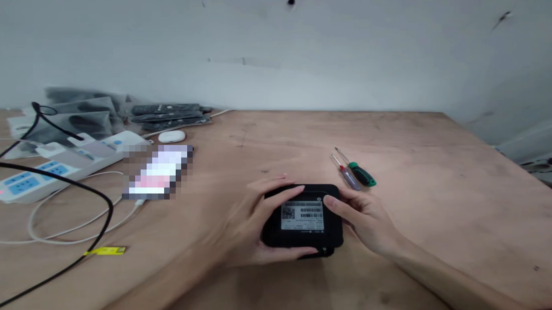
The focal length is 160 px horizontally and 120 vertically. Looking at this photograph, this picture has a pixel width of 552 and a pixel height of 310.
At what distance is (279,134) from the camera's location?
0.451 m

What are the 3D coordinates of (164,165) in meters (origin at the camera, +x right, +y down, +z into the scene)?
(-0.245, 0.030, 0.371)

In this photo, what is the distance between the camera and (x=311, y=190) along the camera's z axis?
0.731ft

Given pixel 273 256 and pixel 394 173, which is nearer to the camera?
pixel 273 256

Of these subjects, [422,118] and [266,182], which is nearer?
[266,182]

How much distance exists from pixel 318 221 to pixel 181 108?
509 mm

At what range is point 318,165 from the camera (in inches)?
14.70

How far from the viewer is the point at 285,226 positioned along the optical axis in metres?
0.210

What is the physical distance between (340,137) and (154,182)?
47.4cm

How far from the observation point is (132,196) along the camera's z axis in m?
0.335

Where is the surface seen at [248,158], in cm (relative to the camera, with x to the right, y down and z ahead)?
(-6.6, 1.0, 39.1)

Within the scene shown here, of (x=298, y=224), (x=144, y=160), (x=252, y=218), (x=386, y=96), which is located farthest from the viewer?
(x=386, y=96)

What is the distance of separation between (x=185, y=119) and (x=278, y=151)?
29.0 centimetres

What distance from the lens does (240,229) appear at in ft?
0.621

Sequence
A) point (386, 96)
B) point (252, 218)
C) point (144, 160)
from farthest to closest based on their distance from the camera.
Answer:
point (386, 96), point (144, 160), point (252, 218)

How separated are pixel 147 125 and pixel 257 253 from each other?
485 millimetres

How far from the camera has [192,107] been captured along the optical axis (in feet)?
1.573

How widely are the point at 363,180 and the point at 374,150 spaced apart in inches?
5.44

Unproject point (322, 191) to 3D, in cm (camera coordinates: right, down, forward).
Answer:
(6.7, 6.9, 22.1)

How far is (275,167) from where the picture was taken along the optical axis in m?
0.372

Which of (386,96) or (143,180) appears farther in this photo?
(386,96)

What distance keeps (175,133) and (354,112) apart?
561 millimetres

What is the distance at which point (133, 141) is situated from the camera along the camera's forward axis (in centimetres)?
40.1
